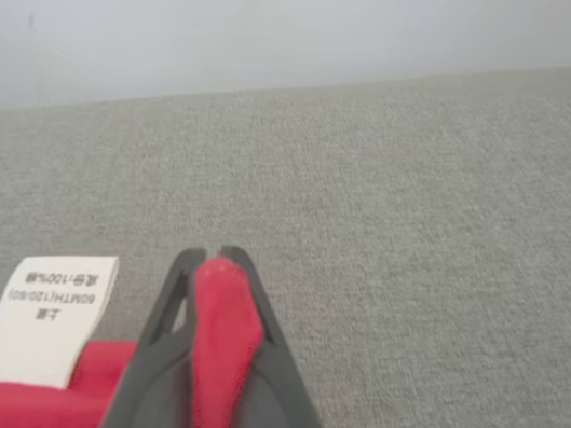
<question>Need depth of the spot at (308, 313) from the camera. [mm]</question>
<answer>177 mm.</answer>
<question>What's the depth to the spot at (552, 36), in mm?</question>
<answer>455 mm.</answer>
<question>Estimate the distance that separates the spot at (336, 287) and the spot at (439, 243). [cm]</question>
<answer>4.5 cm.</answer>
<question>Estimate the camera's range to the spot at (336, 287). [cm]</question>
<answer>18.6 cm.</answer>
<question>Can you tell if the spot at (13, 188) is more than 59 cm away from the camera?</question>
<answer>No.</answer>
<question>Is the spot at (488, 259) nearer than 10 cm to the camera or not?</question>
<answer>No.</answer>
